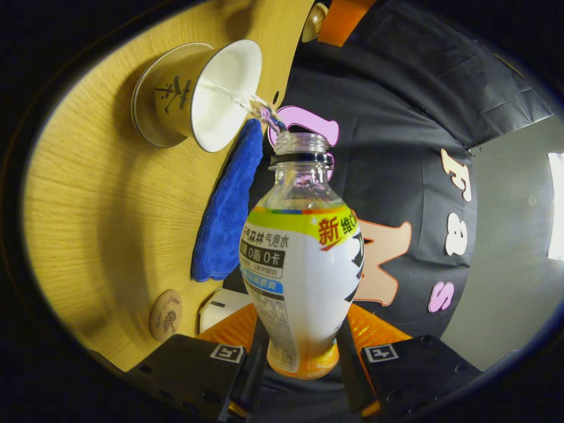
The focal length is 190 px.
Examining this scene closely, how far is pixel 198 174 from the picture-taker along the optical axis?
0.852ft

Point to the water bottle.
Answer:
[302,264]

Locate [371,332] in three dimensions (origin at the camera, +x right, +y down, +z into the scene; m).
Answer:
(0.045, 0.074, 0.073)

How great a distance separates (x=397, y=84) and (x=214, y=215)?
3.284 feet

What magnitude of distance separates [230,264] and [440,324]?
1.130 metres

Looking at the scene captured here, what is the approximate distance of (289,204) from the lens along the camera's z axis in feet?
0.243

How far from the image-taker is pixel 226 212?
0.357 meters

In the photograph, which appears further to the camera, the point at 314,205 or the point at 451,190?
the point at 451,190

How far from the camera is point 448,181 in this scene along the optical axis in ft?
2.339

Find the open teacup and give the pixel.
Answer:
[211,93]

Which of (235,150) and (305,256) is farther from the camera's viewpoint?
(235,150)

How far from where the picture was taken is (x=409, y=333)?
0.547 meters

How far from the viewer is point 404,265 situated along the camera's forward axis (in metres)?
0.599

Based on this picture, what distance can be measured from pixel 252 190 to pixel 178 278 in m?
0.482

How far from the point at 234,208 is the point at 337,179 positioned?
0.463 meters

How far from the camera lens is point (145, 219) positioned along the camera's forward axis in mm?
158

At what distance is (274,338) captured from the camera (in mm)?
85

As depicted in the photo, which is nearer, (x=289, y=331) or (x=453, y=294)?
(x=289, y=331)

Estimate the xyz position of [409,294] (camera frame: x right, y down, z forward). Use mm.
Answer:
(515, 394, 582)
